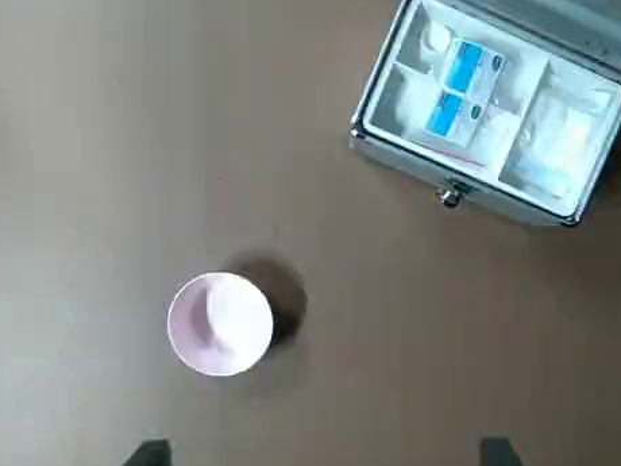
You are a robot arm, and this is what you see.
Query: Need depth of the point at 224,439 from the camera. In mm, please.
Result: 647
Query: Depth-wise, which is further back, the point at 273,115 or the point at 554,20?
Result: point at 273,115
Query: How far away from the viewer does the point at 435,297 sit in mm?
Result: 627
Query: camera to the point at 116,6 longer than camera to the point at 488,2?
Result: Yes
